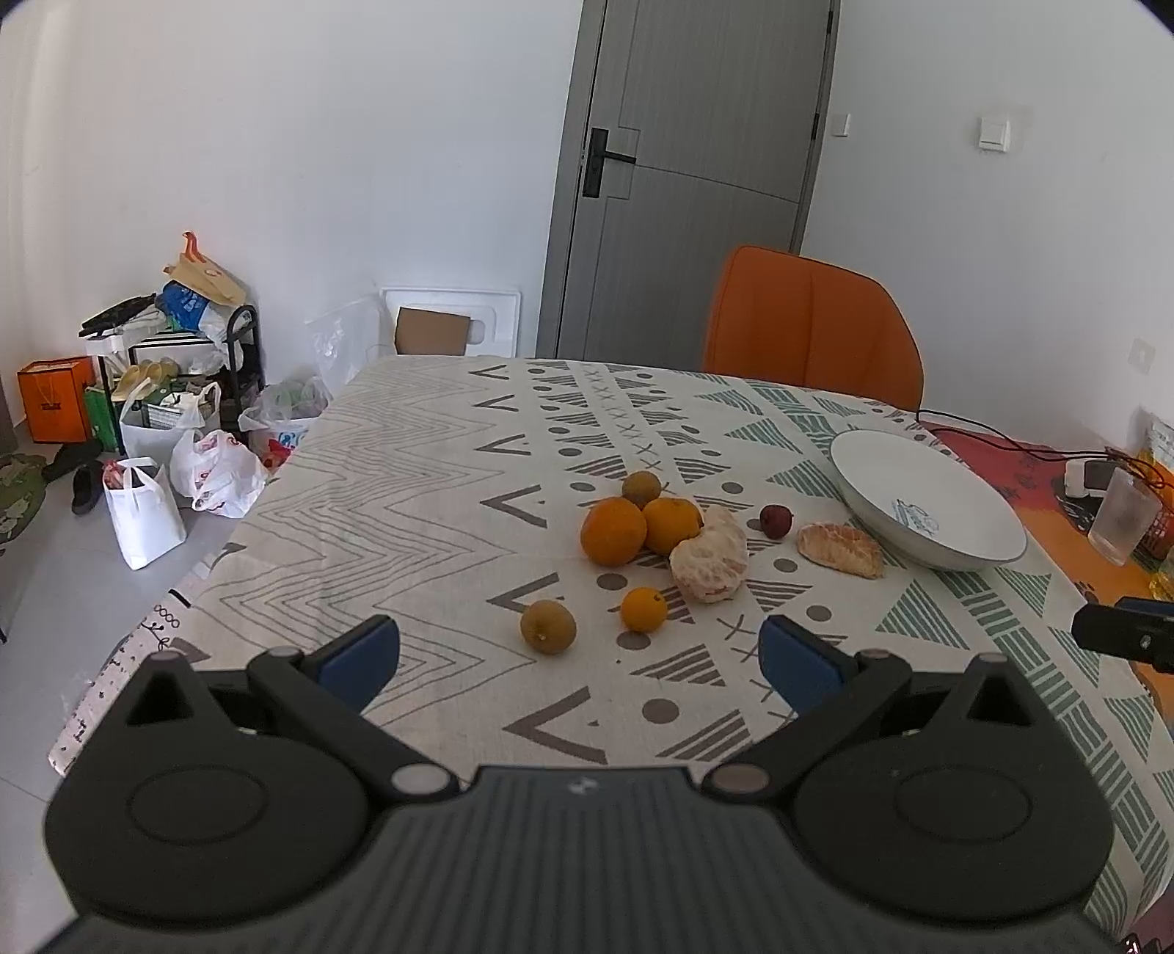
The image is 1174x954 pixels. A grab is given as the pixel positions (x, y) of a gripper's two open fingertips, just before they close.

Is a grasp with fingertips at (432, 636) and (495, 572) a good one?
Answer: No

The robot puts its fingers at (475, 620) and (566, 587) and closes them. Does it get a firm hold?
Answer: No

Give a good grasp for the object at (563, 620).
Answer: [[517, 682], [569, 597]]

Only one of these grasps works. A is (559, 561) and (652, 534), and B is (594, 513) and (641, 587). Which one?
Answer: B

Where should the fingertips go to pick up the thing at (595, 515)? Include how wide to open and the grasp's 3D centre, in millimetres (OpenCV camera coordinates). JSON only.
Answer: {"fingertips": [[558, 538], [661, 560]], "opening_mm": 63, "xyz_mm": [15, 35, 329]}

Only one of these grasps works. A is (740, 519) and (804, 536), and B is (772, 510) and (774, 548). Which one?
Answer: B

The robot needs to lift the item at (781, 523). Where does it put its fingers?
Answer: [[748, 534], [798, 523]]

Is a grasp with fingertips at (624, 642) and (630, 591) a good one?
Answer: Yes

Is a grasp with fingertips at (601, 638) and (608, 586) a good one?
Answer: No

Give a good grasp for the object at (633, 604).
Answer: [[602, 612], [679, 618]]

